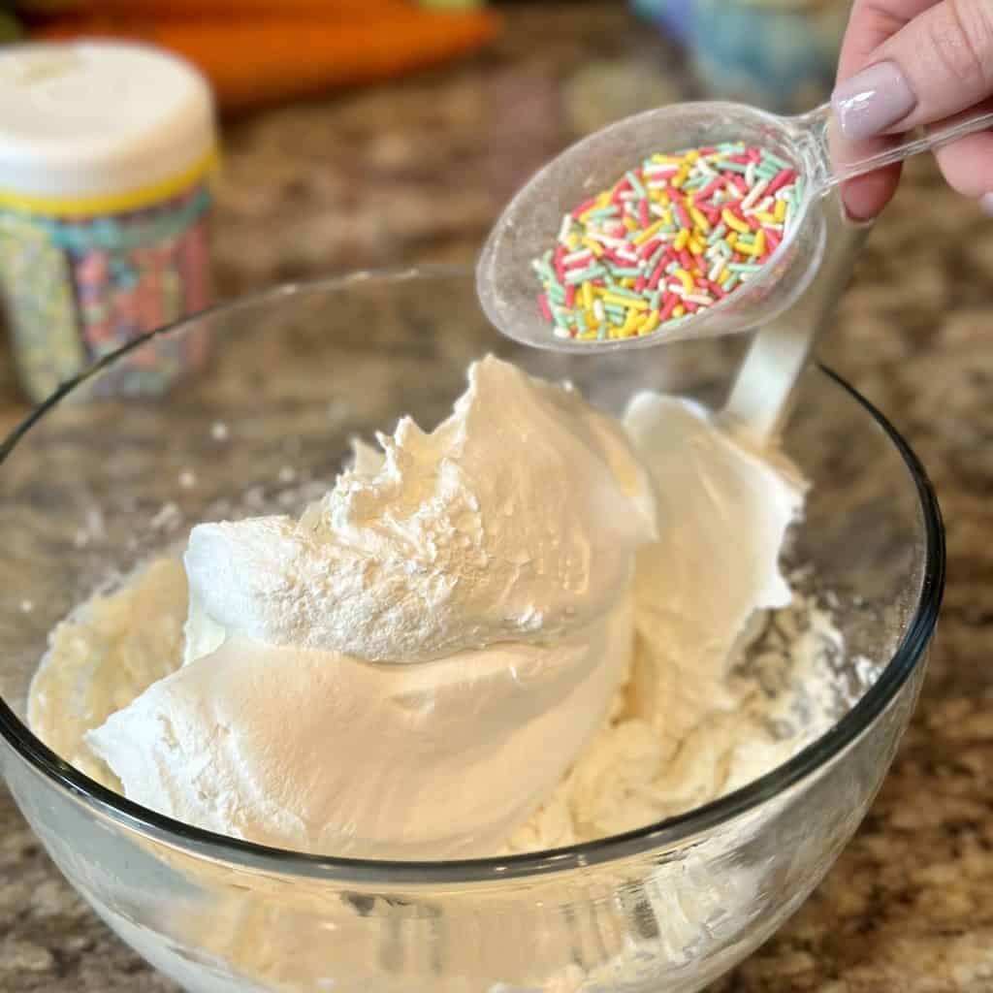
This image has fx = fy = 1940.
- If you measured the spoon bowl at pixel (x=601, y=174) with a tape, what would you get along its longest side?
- Roughly 2.2 in
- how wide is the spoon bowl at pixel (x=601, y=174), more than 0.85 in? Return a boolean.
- True
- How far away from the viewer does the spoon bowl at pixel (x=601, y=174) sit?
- Roughly 12.4 in
